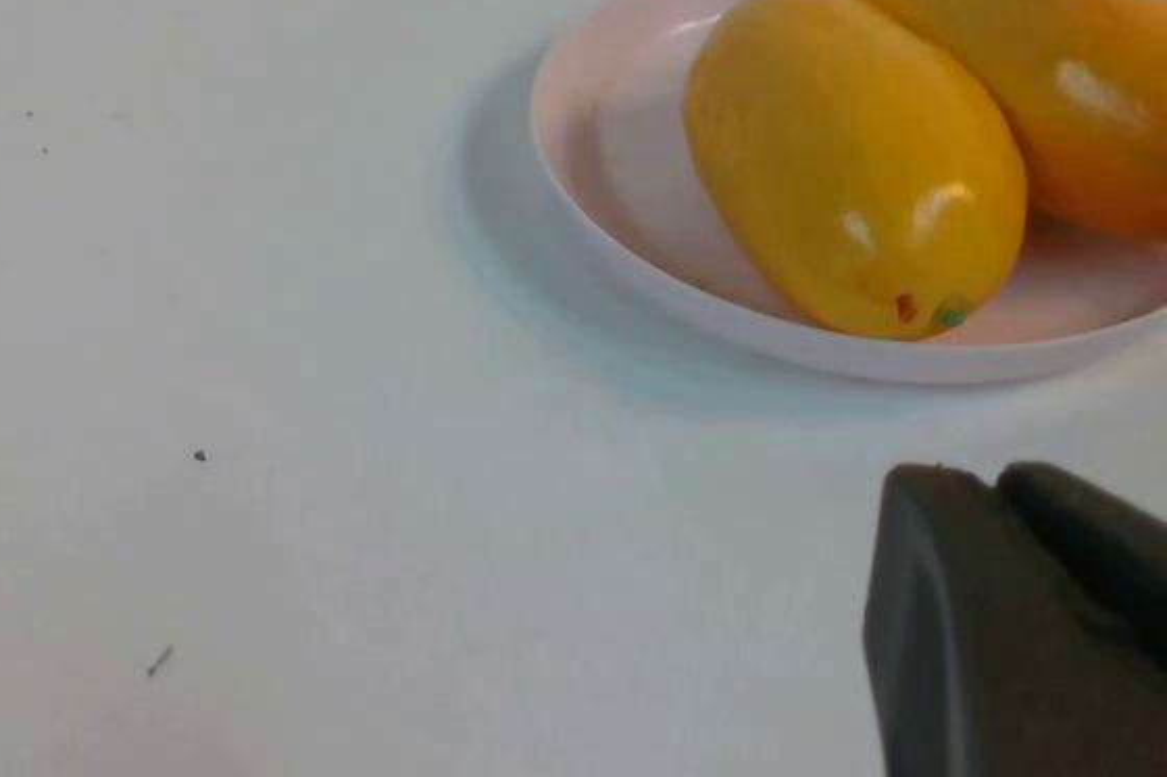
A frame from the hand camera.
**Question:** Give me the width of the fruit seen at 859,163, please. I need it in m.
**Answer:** 0.062 metres

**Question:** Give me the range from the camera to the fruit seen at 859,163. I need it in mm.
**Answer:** 262 millimetres

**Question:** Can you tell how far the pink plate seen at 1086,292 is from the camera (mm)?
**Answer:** 294 millimetres

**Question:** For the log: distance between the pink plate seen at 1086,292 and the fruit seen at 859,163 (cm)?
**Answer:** 7.4 centimetres

